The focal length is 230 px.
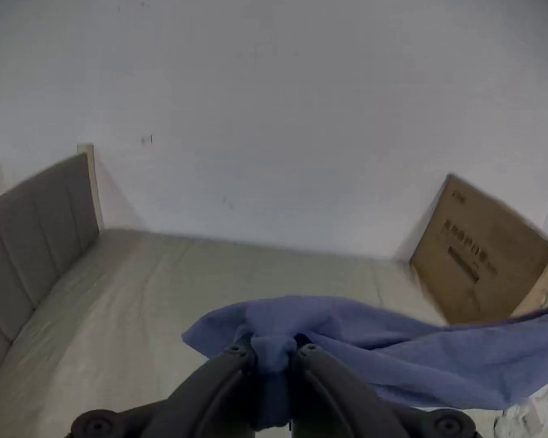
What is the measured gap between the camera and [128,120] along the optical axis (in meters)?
0.715

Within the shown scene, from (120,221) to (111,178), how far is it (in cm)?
20.3

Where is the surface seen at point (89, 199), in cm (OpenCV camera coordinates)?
(-75.3, -9.8, 75.5)

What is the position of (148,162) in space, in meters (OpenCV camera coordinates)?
(-0.480, -0.227, 0.798)

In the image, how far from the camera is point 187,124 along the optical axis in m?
0.748

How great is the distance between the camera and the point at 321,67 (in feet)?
2.227

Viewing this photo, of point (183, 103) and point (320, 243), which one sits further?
point (320, 243)

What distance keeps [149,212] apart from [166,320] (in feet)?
1.713

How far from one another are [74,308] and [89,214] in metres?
0.438

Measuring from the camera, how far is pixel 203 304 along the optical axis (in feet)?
2.035

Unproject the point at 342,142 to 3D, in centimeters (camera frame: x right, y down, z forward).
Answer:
(24.9, -28.5, 80.5)

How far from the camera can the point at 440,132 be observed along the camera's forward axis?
775 mm

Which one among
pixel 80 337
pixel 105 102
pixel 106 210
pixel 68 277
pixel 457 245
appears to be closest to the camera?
pixel 80 337

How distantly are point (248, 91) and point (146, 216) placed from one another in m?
0.648

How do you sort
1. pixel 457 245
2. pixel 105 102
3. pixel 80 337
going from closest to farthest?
pixel 80 337 < pixel 105 102 < pixel 457 245

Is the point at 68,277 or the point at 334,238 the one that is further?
the point at 334,238

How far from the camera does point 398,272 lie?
3.098ft

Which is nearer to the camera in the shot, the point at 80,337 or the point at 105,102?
the point at 80,337

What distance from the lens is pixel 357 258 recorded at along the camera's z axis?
0.994 m

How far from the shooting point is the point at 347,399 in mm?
54

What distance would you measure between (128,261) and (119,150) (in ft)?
1.424

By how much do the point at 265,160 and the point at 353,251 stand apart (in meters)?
0.571

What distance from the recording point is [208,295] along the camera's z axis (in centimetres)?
65.8
